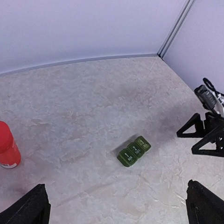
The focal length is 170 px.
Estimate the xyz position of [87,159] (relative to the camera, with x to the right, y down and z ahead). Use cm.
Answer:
(-5.7, 10.7, 36.1)

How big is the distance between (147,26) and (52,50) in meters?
0.426

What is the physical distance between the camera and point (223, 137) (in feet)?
0.911

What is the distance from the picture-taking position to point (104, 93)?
51.2 cm

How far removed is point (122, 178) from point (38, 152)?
19.8 centimetres

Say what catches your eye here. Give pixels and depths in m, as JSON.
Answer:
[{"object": "containers", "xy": [134, 150], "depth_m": 0.382}, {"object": "orange-red bottle", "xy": [1, 144], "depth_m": 0.217}]

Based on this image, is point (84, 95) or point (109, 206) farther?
point (84, 95)

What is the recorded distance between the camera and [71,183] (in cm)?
31.5

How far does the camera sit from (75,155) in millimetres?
358

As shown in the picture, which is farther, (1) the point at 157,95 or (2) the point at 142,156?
(1) the point at 157,95

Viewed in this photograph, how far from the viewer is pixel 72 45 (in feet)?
1.799

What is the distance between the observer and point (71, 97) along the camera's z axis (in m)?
0.460

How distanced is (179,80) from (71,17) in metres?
0.549

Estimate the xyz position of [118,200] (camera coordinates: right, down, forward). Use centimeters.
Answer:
(1.4, 19.0, 32.0)

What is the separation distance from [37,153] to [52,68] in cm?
30.2

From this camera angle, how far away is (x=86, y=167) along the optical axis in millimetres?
348

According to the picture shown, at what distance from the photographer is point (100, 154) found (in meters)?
0.378

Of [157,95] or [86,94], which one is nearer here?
[86,94]
